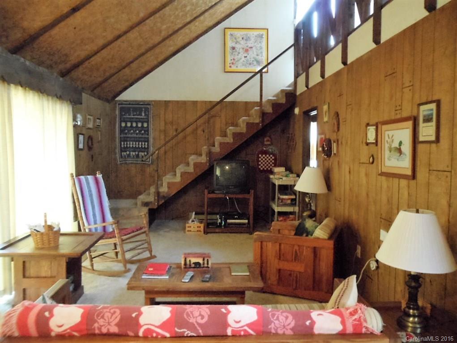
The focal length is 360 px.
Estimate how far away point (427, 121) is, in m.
2.83
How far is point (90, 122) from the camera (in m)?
5.97
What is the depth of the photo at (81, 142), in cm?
556.7
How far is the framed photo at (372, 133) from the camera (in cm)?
377.7
